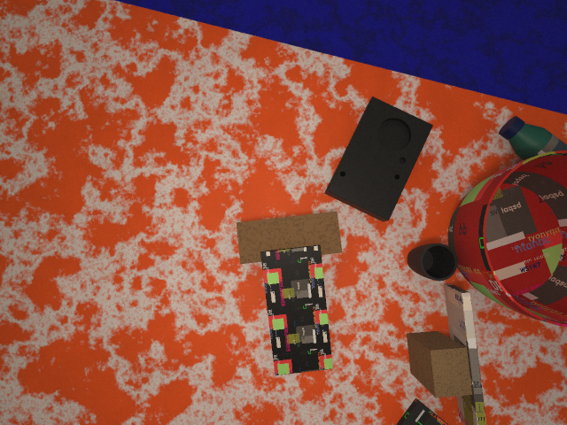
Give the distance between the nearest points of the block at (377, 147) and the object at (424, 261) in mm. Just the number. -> 51
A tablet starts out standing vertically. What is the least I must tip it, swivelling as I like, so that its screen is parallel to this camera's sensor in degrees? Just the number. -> 85
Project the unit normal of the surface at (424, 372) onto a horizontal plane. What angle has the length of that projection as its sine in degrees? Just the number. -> 90
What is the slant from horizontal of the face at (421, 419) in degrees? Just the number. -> 0
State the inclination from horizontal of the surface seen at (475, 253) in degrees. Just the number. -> 89
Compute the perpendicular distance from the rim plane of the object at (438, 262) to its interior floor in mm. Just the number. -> 54
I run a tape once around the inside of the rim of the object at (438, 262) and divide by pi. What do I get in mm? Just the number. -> 40
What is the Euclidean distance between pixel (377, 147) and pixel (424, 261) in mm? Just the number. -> 169
